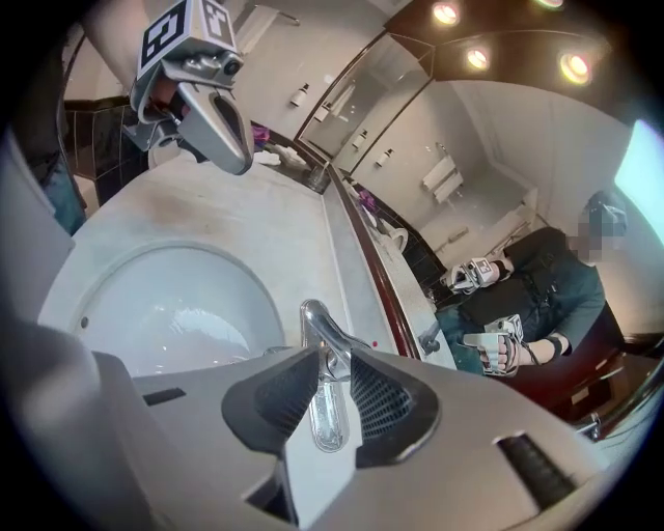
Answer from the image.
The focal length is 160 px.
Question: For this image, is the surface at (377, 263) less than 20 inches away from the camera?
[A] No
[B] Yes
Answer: [B]

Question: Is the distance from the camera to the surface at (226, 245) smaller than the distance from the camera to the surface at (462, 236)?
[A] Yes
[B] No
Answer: [A]

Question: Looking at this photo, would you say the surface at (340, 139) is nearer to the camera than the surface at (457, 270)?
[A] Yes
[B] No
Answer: [B]

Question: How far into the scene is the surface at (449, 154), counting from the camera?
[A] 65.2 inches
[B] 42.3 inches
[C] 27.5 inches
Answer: [B]

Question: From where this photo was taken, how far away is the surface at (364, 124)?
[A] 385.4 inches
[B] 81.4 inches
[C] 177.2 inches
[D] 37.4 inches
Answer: [D]

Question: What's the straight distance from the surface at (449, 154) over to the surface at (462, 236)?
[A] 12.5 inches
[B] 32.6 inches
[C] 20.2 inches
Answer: [B]

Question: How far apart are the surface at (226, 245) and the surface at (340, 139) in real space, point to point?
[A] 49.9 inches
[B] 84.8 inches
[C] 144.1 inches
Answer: [A]

